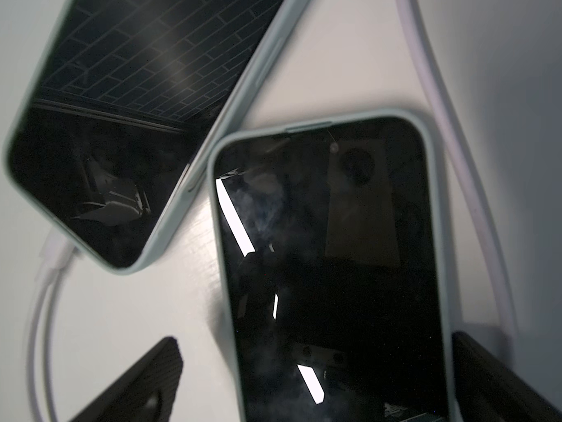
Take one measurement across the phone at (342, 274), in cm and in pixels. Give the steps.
Physical size ≈ 7.5 cm
Edge pixels: (224, 289), (443, 263)
Size in pixels = √((443 − 224)² + (289 − 263)²) = 221 px
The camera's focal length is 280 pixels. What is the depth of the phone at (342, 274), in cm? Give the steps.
Distance = focal length × physical size ÷ size in pixels = 280 × 7.5 ÷ 221 = 9.5 cm
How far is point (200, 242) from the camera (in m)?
0.108
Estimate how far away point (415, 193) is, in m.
0.087
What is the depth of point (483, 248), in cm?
9.2
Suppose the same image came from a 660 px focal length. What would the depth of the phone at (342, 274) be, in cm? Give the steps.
Distance = focal length × physical size ÷ size in pixels = 660 × 7.5 ÷ 221 = 22.4 cm
